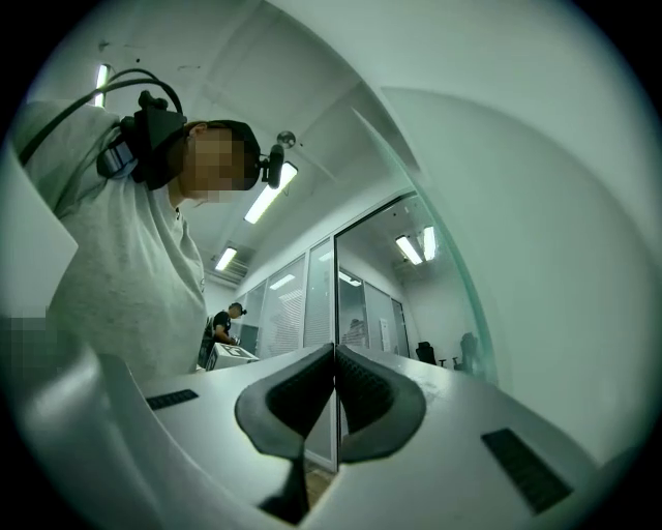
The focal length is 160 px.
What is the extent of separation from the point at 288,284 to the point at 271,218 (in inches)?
73.22

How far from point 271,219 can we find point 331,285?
255.7cm

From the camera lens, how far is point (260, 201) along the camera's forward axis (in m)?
1.879

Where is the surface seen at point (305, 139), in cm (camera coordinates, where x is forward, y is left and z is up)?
(193.3, 39.2, 185.2)

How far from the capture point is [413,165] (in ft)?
4.346

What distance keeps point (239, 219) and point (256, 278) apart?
1.348m

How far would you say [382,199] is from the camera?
4.696ft

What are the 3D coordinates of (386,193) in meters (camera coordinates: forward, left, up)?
(1.419, -0.534, 0.705)

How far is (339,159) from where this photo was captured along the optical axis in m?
2.227

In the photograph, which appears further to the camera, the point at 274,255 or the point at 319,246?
the point at 274,255

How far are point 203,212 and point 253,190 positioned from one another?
1531 mm

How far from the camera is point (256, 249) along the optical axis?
13.577 ft

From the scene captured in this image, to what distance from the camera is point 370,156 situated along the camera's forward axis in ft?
6.201

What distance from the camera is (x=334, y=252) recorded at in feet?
5.416

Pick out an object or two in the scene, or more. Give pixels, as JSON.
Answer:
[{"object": "person", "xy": [223, 325]}]

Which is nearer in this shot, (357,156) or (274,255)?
(357,156)

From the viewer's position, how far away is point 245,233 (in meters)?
3.603

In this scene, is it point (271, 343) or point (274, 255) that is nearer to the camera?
point (271, 343)
